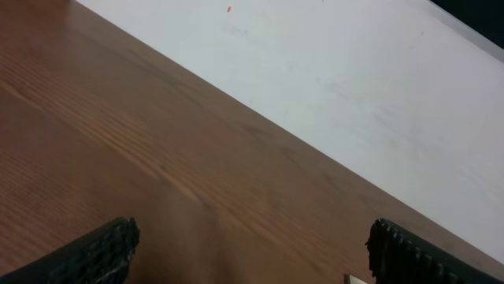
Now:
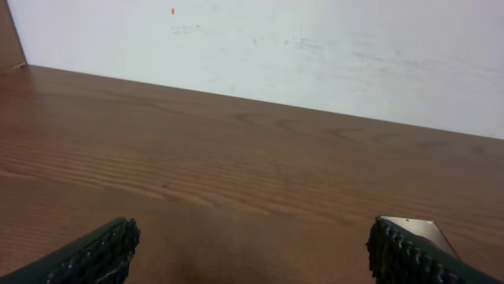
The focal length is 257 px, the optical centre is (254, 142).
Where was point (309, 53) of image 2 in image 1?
[335, 98]
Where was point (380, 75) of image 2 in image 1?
[388, 144]
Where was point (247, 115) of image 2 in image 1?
[257, 131]
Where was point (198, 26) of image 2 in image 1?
[245, 32]
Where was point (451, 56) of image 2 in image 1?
[455, 153]
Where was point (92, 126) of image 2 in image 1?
[112, 82]
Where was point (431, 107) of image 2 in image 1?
[421, 191]
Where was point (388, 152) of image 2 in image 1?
[371, 217]
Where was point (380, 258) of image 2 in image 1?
on the gripper
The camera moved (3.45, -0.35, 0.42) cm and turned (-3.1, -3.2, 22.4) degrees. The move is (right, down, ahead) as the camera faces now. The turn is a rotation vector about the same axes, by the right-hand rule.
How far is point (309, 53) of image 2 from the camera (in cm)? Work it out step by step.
In image 1: (335, 98)
Lens distortion: small
Corrected for the turn = (335, 98) rotated by (3.1, 3.2, -22.4) degrees = (325, 52)
Shift in x = 325 - 309 = 16 px
Pixels from centre = 325 - 254 = 71 px
Depth = (focal length * move right - pixels from centre * move ahead) / shift = (257 * 3.45 - 71 * 0.42) / 16 = (886.65 - 29.82) / 16 = 856.83 / 16 = 53.6 cm
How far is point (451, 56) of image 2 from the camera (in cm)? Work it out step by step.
In image 1: (455, 153)
Lens distortion: small
Corrected for the turn = (455, 153) rotated by (3.1, 3.2, -22.4) degrees = (466, 55)
Shift in x = 466 - 451 = 15 px
Pixels from centre = 466 - 254 = 212 px
Depth = (focal length * move right - pixels from centre * move ahead) / shift = (257 * 3.45 - 212 * 0.42) / 15 = (886.65 - 89.04) / 15 = 797.61 / 15 = 53.2 cm
